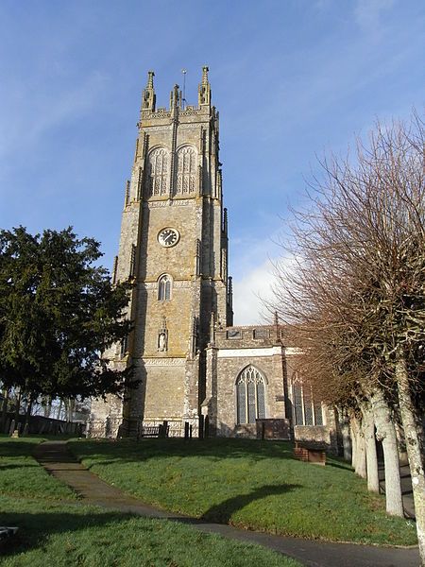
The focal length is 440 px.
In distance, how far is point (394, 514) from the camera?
34.7ft

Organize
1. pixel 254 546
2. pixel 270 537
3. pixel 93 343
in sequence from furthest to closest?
1. pixel 93 343
2. pixel 270 537
3. pixel 254 546

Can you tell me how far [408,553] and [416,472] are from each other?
8.06 ft

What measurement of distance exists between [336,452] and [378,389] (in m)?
17.1

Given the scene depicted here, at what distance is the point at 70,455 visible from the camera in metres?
18.8

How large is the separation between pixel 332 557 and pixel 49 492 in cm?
669

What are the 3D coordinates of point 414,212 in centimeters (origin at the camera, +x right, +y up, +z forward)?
(347, 123, 761)

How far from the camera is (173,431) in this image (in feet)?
94.9

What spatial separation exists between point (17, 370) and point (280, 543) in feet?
37.0

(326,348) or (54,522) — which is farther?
(326,348)

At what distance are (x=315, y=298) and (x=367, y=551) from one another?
15.5 ft

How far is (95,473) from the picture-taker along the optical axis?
14344mm

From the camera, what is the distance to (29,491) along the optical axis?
1065 centimetres

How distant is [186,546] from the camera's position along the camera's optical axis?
659 centimetres

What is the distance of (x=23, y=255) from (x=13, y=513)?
1126cm

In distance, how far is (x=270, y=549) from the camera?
281 inches

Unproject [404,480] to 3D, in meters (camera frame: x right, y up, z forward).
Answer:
(7.94, -8.13, 18.28)

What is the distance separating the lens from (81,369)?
17391mm

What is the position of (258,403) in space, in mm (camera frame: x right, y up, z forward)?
(2876, -7561, 27797)

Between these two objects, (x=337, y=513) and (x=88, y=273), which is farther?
(x=88, y=273)

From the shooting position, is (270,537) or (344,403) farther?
(344,403)

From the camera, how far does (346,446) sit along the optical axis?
75.2ft

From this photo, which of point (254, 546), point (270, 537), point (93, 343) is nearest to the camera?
point (254, 546)
